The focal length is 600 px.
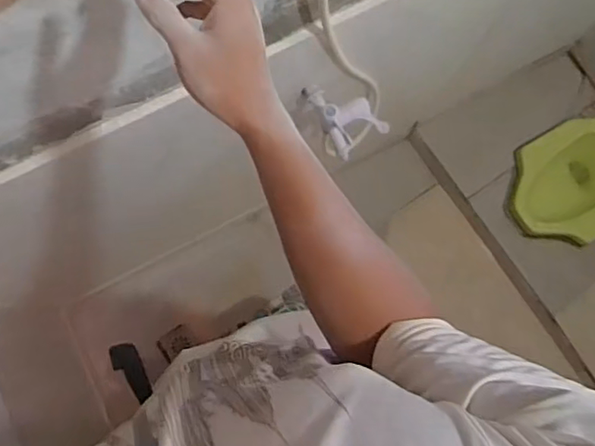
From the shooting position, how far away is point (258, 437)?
0.35m

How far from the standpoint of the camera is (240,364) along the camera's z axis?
0.51 m

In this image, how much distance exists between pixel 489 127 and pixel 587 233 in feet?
2.02

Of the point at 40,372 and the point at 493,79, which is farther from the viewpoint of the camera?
the point at 493,79

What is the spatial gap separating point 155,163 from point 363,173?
2.550 feet

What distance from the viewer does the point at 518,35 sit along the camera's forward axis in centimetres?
178.6

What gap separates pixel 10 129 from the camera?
2.413 feet

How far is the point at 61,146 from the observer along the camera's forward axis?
85.9 cm

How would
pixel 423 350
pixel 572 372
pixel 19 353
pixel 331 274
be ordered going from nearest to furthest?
pixel 423 350, pixel 331 274, pixel 19 353, pixel 572 372

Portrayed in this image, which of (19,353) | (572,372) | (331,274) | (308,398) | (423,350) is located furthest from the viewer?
(572,372)

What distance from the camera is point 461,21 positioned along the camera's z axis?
1756 mm

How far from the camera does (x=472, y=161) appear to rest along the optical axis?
1.91 meters

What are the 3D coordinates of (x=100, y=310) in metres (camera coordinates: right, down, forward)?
(-0.556, 0.248, 1.699)

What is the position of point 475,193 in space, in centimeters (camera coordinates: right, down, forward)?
(57.2, -9.6, 192.2)

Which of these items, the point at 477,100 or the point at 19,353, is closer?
the point at 19,353

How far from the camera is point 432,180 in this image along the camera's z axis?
6.461ft

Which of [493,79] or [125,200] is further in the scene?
[493,79]

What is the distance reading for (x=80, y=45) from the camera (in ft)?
2.12

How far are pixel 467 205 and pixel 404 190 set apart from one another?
0.741 feet

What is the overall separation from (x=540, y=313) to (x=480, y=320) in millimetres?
245

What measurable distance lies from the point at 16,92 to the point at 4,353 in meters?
1.01

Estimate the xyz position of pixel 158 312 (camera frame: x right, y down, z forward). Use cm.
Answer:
(-41.7, 27.0, 180.2)

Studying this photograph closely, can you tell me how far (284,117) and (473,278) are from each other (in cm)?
170.4
